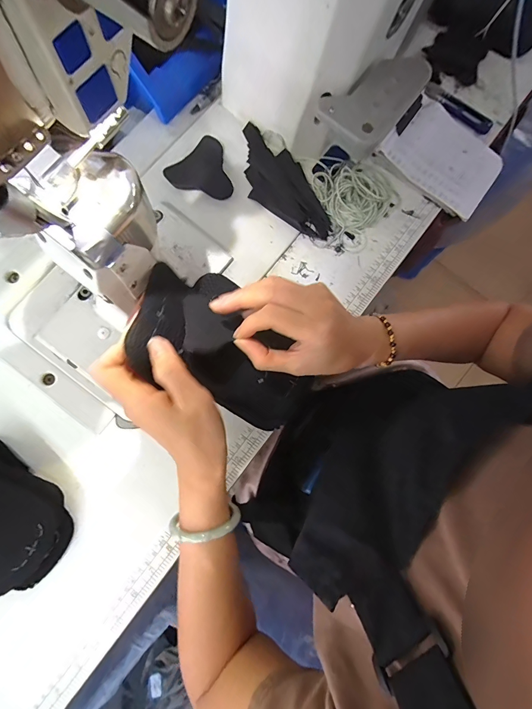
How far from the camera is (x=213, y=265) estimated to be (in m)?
0.378

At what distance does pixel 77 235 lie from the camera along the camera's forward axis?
0.653 feet

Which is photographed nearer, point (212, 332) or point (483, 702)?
point (483, 702)

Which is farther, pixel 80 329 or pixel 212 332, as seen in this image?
pixel 80 329

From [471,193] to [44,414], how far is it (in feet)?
1.798

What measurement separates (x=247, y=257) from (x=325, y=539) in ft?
0.964

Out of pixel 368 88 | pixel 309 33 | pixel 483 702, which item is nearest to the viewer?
pixel 483 702

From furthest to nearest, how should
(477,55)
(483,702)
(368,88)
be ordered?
(477,55) → (368,88) → (483,702)

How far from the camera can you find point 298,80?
0.327 m

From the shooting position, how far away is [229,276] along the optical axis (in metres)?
0.389

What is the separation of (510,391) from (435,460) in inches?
3.06

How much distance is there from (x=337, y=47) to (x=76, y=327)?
0.354 metres

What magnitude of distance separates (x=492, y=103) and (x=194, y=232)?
0.426m

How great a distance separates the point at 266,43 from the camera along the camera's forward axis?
314 millimetres

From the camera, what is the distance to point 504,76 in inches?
16.93

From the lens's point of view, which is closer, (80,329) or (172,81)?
(80,329)

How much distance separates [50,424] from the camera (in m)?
0.353

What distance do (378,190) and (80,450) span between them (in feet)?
1.474

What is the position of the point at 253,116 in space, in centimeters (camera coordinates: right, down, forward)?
(-1.5, -27.6, 39.3)

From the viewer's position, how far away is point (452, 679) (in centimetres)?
15.1

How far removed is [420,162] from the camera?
1.344ft

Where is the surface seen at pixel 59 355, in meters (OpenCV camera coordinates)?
(-0.215, 0.002, 0.352)

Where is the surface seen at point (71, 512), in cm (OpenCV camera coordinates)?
(-19.6, 16.0, 34.2)
